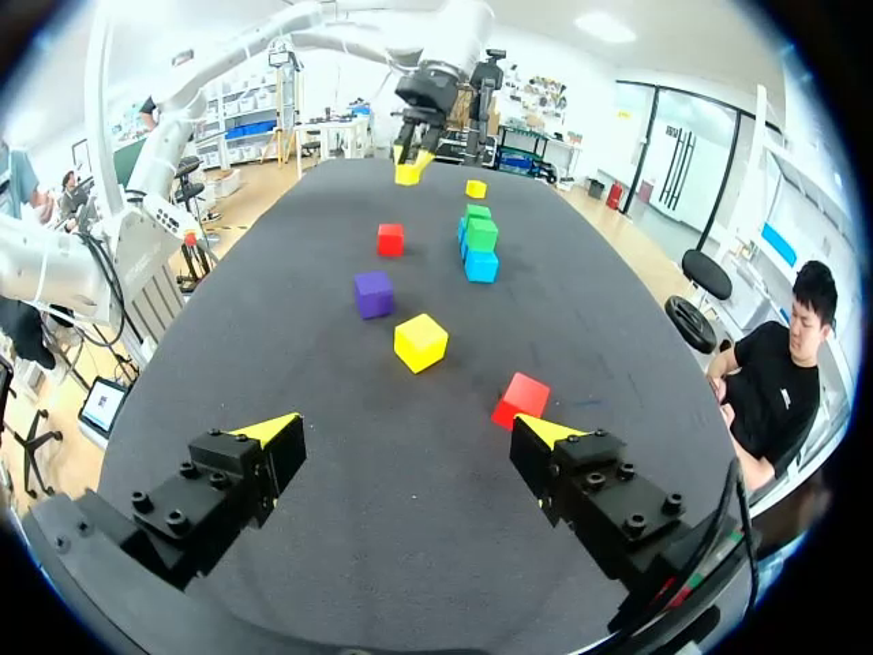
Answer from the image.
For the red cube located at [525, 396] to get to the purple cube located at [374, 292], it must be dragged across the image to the left.
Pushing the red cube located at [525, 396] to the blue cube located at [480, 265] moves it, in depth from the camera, farther
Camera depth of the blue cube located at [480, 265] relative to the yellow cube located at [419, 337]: farther.
